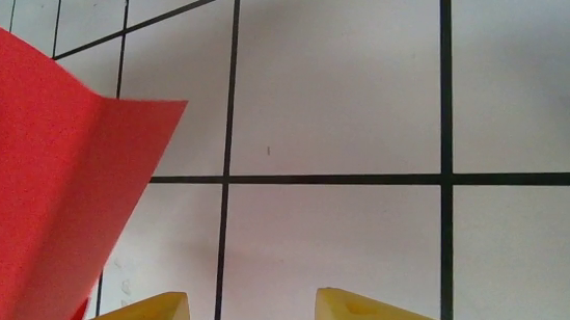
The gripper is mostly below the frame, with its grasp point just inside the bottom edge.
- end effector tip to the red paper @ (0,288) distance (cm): 8
